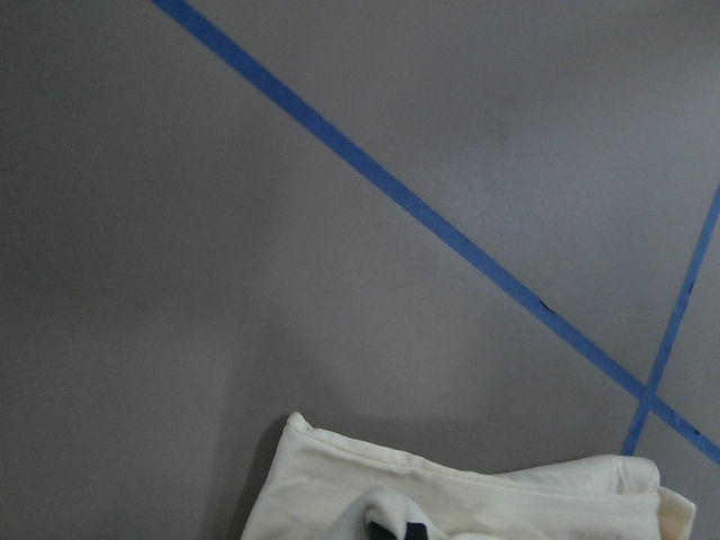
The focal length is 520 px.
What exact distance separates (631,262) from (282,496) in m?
0.25

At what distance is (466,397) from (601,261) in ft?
0.40

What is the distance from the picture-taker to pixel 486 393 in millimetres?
276

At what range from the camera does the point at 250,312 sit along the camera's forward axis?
229 millimetres

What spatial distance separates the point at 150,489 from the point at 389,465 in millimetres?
104

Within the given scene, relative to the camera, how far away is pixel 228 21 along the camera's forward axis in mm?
231

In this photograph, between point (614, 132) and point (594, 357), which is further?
point (614, 132)

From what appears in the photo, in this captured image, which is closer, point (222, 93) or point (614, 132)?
point (222, 93)

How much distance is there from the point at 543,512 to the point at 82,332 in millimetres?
237

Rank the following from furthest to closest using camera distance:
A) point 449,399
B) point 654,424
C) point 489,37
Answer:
point 654,424 → point 489,37 → point 449,399

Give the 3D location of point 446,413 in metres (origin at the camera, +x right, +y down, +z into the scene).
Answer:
(0.043, 0.071, 0.265)

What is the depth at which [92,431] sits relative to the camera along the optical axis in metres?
0.20

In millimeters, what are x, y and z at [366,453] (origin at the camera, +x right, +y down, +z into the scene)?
(3, 83, 240)

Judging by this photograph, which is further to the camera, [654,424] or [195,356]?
[654,424]

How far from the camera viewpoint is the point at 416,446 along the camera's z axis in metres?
0.26

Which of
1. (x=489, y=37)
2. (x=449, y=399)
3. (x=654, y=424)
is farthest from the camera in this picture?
(x=654, y=424)

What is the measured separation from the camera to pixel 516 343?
0.937 feet

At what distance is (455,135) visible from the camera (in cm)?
27.8

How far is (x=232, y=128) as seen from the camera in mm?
231

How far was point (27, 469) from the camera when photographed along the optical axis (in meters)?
0.19

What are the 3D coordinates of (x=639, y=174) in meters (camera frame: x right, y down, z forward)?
(0.179, -0.063, 0.335)

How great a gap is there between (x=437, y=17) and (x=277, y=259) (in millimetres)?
158

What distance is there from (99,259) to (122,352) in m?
0.04
